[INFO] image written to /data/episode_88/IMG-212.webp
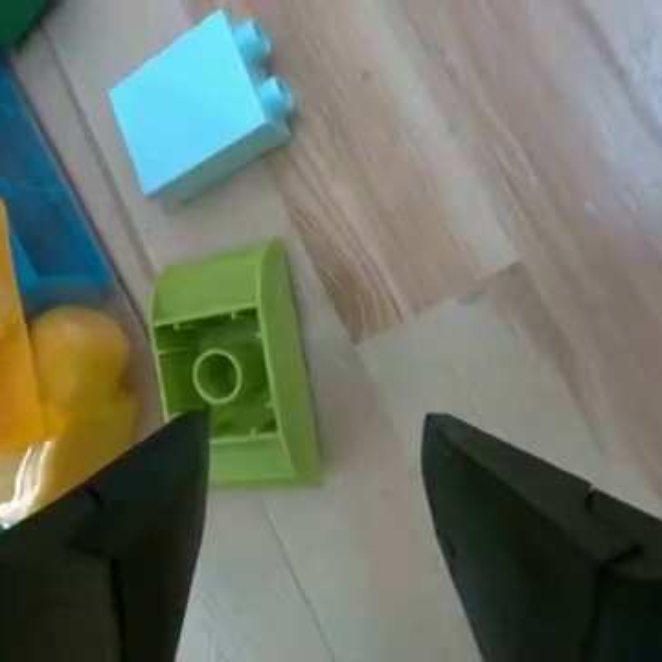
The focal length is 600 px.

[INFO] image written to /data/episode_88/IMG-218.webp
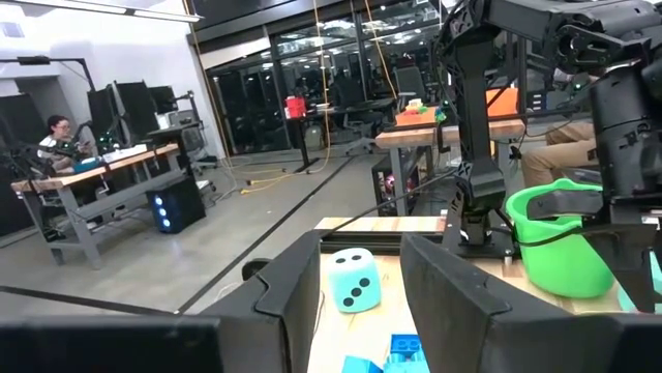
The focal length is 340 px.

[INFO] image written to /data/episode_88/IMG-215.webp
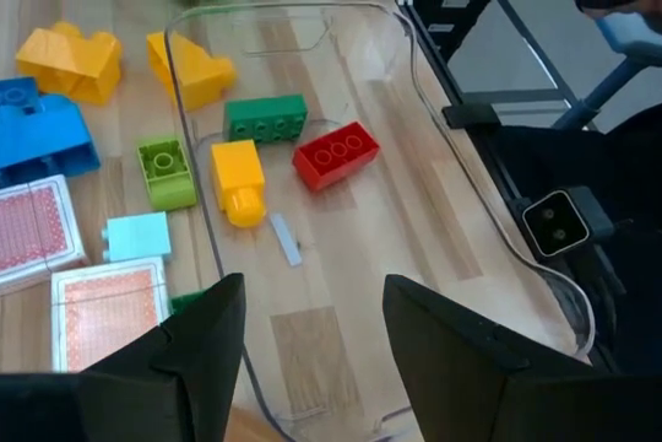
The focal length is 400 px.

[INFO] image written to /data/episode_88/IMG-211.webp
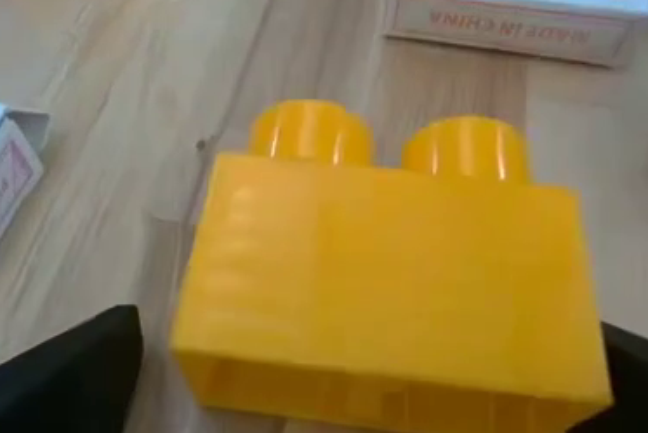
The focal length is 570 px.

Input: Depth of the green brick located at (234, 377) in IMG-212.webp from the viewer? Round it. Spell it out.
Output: Fifteen centimetres
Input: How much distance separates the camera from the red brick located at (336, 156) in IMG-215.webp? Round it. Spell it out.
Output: Thirty-one centimetres
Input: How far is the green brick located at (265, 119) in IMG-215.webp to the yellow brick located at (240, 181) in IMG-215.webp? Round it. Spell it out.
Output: Six centimetres
